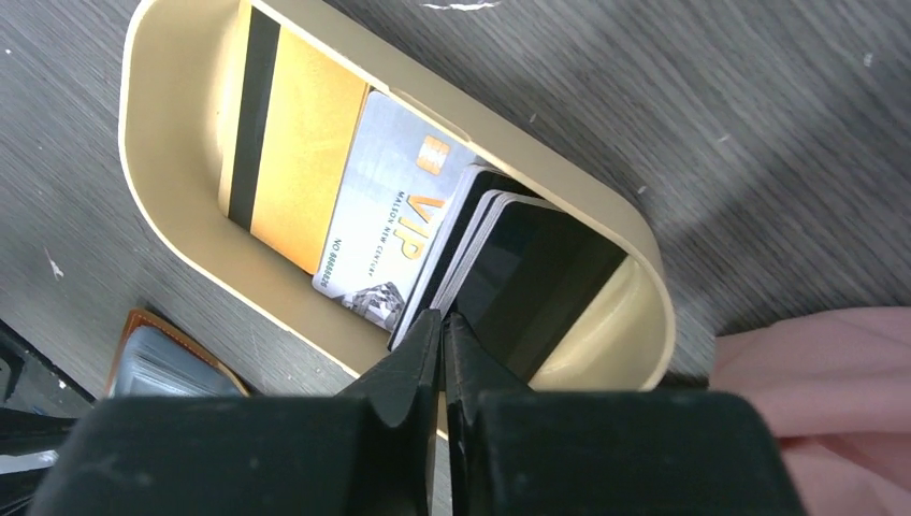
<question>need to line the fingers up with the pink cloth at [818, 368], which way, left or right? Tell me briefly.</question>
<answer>Confirmed: right.</answer>
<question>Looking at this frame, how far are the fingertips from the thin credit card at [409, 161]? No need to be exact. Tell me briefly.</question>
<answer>Around 5cm, I'd say.</answer>
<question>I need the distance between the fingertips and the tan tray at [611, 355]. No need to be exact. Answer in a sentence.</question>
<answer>It measures 6cm.</answer>
